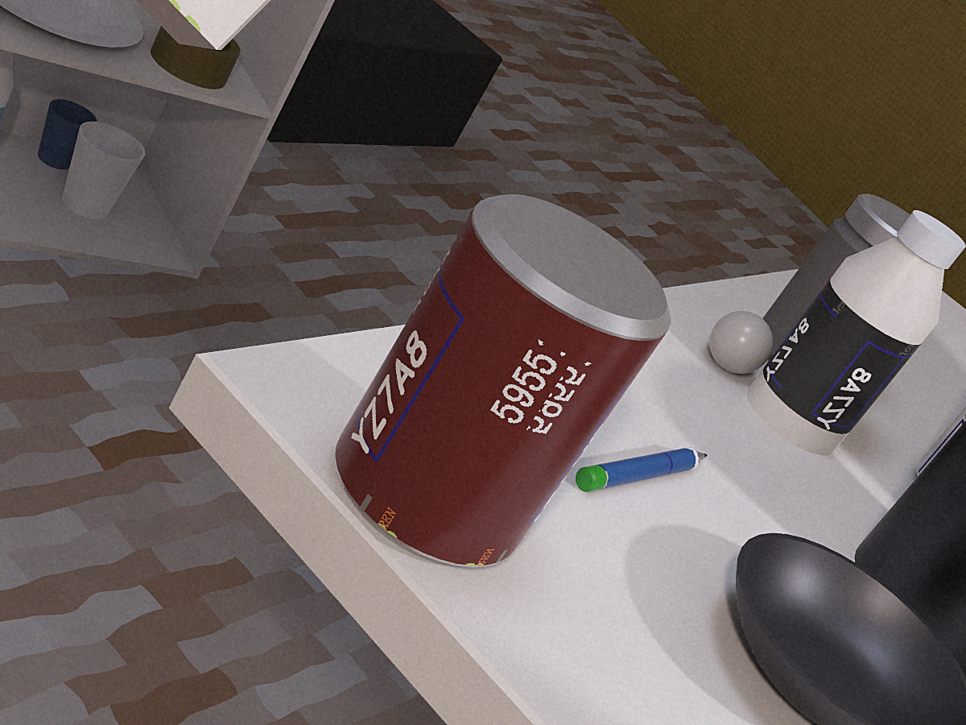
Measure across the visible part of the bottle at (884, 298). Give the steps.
True size ≈ 13.0 cm
Edges: (778, 433), (944, 224)
Size in the image = √((944 - 778)² + (433 - 224)²) = 267 px
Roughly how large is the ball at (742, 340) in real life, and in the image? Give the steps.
True size ≈ 3.2 cm
Edges: (719, 364), (763, 320)
Size in the image = √((763 - 719)² + (364 - 320)²) = 62 px
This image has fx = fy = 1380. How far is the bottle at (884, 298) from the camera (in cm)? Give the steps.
Depth = focal length · true size / size in the image = 1380 · 13.0 / 267 = 67.2 cm
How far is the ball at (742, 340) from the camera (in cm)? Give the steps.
Depth = focal length · true size / size in the image = 1380 · 3.2 / 62 = 71.2 cm
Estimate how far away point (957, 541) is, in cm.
57.8
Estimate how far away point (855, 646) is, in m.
0.553
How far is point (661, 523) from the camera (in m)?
0.567
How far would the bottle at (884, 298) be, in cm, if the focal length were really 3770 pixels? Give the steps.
Depth = focal length · true size / size in the image = 3770 · 13.0 / 267 = 183.6 cm
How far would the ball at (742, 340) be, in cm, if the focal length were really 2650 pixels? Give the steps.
Depth = focal length · true size / size in the image = 2650 · 3.2 / 62 = 136.8 cm
